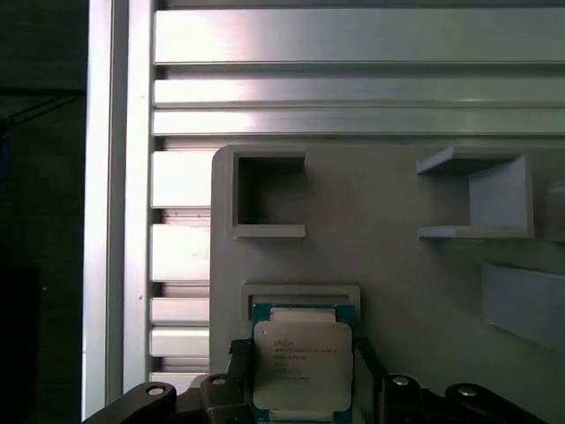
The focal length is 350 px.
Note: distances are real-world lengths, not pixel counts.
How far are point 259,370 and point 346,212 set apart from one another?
8.7 centimetres

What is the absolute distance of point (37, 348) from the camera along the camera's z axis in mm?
1015

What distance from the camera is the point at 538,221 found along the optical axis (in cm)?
18.1

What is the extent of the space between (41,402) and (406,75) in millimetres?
1286

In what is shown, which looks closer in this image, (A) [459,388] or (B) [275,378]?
(A) [459,388]

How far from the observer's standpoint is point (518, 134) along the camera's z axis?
0.622ft

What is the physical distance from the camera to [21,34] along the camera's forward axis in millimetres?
1079

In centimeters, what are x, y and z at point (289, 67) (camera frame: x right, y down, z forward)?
(0.5, -8.2, 19.4)

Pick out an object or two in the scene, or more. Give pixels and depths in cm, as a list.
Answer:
- empty square pocket (265, 193): 18.4 cm
- grey fixture plate (387, 266): 18.1 cm
- ribbed aluminium table (354, 87): 19.3 cm
- shallow walled nest (301, 292): 16.9 cm
- open bracket (480, 193): 17.1 cm
- cpu (303, 362): 14.9 cm

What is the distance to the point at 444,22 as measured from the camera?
0.192 metres

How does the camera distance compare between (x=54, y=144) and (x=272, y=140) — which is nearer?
(x=272, y=140)

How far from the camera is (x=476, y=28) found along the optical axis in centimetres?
19.2

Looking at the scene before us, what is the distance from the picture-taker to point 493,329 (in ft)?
0.588

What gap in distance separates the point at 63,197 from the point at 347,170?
1093 millimetres

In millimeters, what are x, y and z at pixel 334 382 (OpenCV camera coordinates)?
(23, 70, 148)

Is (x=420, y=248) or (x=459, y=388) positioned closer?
(x=459, y=388)

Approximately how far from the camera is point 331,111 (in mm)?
192

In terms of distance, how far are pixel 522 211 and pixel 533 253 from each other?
54 mm
